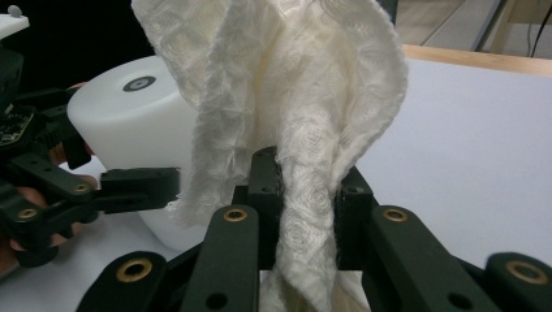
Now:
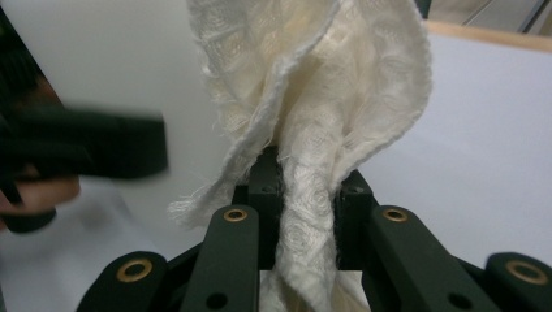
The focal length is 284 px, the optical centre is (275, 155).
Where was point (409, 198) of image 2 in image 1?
hidden
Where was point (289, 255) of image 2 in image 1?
moved
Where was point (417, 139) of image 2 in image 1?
hidden
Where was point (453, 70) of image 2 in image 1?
hidden
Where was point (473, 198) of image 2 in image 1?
[406, 201]
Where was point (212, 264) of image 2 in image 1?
on the gripper
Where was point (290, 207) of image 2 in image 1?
moved
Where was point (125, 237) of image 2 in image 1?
[96, 262]
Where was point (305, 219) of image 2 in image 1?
moved
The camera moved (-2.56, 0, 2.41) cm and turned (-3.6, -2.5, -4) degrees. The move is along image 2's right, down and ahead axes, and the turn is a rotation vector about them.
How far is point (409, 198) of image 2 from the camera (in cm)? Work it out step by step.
Match in image 1: hidden, so can't triangulate
Depth by eye ~ 19.6 cm
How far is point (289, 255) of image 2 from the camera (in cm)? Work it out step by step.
Match in image 1: it moved, so can't triangulate
Depth by eye ~ 7.3 cm
